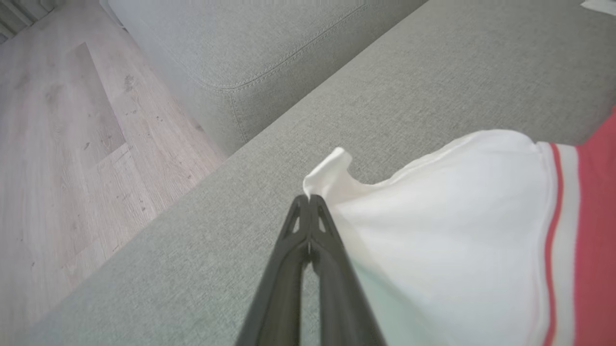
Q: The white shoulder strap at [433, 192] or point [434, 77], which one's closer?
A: The white shoulder strap at [433, 192].
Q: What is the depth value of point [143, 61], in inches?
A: About 43.0 inches.
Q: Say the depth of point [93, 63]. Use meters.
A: About 1.219 meters.
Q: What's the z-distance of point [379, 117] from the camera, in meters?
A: About 0.191 meters.
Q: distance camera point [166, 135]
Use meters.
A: About 0.810 meters.
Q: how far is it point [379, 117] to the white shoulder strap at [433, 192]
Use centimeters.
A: About 8.1 centimeters.
